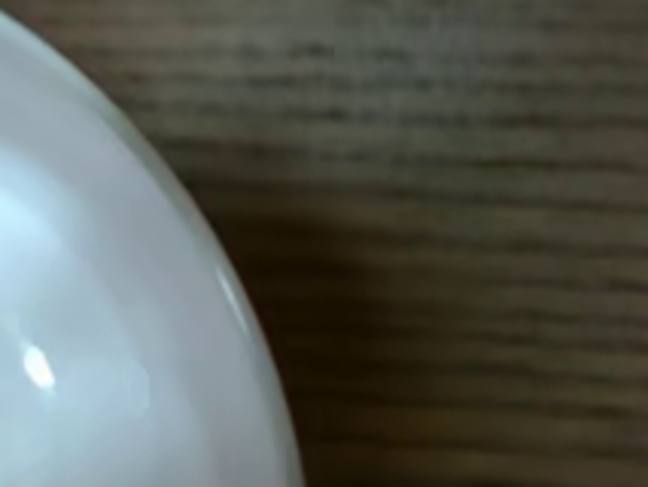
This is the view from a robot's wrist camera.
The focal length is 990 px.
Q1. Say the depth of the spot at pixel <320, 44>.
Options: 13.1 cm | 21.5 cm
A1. 13.1 cm

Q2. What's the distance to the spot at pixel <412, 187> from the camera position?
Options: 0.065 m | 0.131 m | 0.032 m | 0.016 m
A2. 0.131 m

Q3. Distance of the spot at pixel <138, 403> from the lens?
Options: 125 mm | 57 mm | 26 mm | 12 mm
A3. 125 mm

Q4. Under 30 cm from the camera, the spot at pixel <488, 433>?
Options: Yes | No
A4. Yes

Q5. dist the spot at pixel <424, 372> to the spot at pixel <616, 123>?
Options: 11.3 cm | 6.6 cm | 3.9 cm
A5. 3.9 cm

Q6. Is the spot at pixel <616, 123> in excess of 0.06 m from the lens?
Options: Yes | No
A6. Yes

